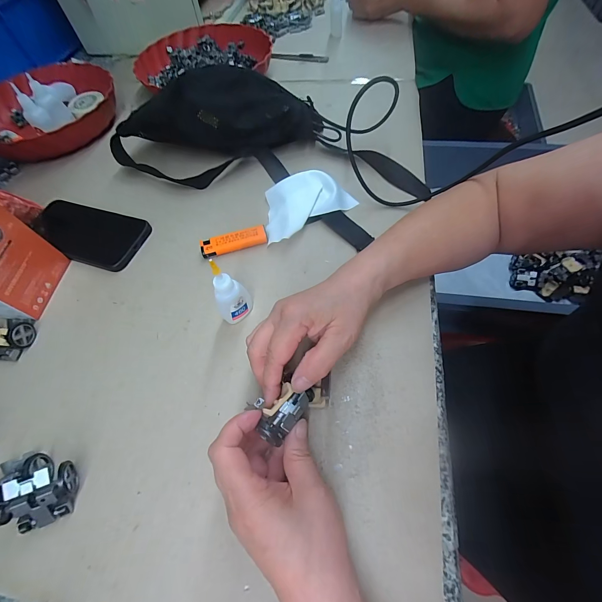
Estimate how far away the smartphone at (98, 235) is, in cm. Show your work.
Opposite edges: (33, 221), (139, 249)
Actual span across the line of sight ≈ 14.5 cm
Span in pixels = √((139 - 33)² + (249 - 221)²) = 110 px
Focal length ≈ 300 px
Depth = focal length · actual span / span in pixels = 300 · 14.5 / 110 = 39.5 cm
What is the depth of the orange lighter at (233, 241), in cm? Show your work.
Opposite edges: (200, 250), (266, 234)
Actual span across the line of sight ≈ 8.3 cm
Span in pixels = √((266 - 200)² + (250 - 234)²) = 68 px
Depth = focal length · actual span / span in pixels = 300 · 8.3 / 68 = 36.6 cm
